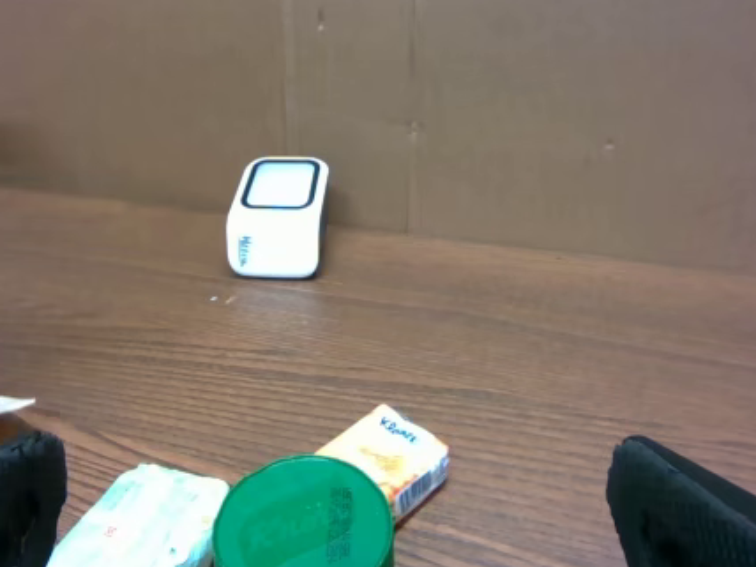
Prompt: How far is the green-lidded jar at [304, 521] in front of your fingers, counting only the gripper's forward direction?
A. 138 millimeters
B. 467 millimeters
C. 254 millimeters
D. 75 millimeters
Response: D.

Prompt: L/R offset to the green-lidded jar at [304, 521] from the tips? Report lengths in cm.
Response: 1.2 centimeters left

